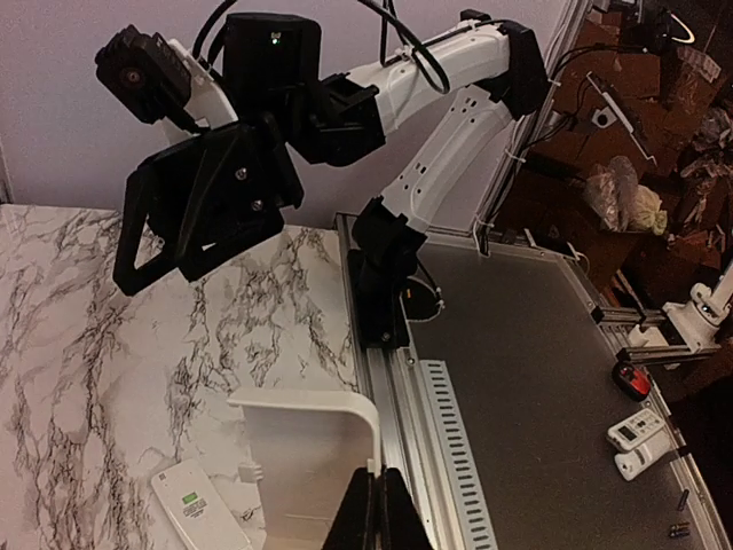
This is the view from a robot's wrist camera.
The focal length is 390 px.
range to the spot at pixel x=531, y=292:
0.70 m
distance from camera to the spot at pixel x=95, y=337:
0.40 m
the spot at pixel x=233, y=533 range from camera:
0.28 m
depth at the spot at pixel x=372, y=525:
0.07 m
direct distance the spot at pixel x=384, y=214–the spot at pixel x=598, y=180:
1.68 m
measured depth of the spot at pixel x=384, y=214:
0.48 m
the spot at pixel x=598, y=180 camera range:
1.66 m
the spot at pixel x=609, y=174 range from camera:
1.63 m
